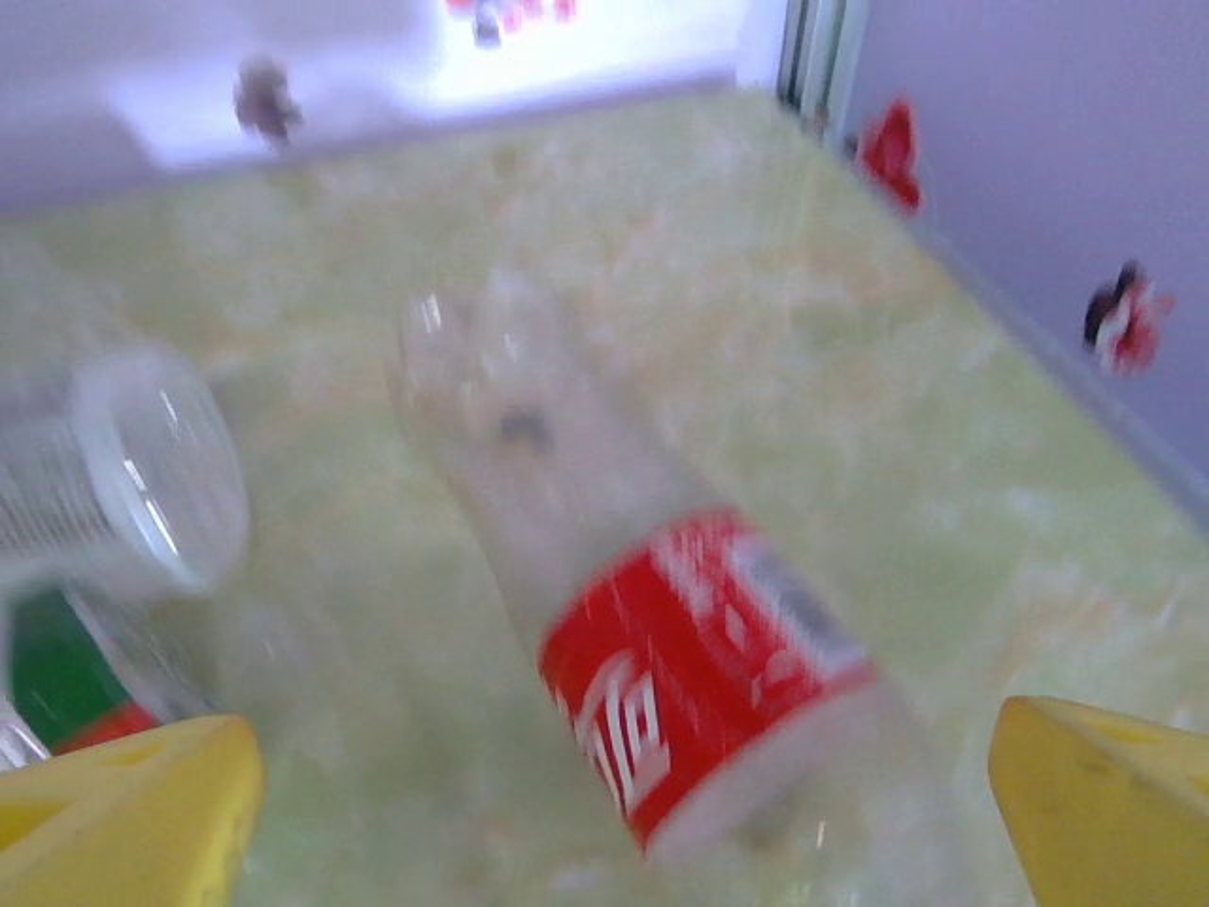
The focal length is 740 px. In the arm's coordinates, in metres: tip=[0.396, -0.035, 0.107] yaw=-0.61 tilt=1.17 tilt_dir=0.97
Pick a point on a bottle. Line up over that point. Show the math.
Bottle: at (741, 728)
Going straight down, the gripper lands at: (633, 858)
Error right in the image ≈ 0.021 m
Error up in the image ≈ 0.016 m
Image right, in the arm's axes = (cos(yaw), sin(yaw)) = (cos(-0.61), sin(-0.61)) = (0.820, -0.573)
Image up, in the arm's axes = (-sin(yaw), cos(yaw)) = (0.573, 0.820)
Move = error right * image right + error up * image up = 0.021 * (0.820, -0.573) + 0.016 * (0.573, 0.820) = (0.026, 0.001) m
Goal = tip + move = (0.396, -0.035) + (0.026, 0.001) = (0.422, -0.034) m
Distance to move = sqrt(0.026^2 + 0.001^2) = 0.026 m
Lined up to begin with (within 0.02 m)? 0.026 >= 0.02, so no
